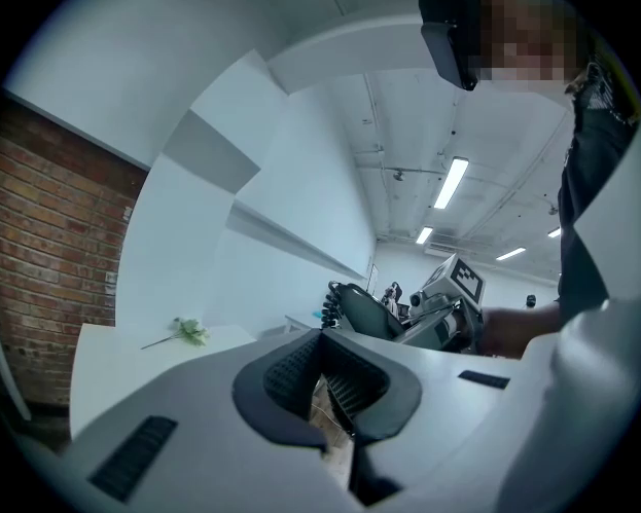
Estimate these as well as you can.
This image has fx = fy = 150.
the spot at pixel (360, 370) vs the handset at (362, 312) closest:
The spot at pixel (360, 370).
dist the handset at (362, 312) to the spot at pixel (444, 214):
435.6 centimetres.
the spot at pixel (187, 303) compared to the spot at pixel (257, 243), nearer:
The spot at pixel (187, 303).
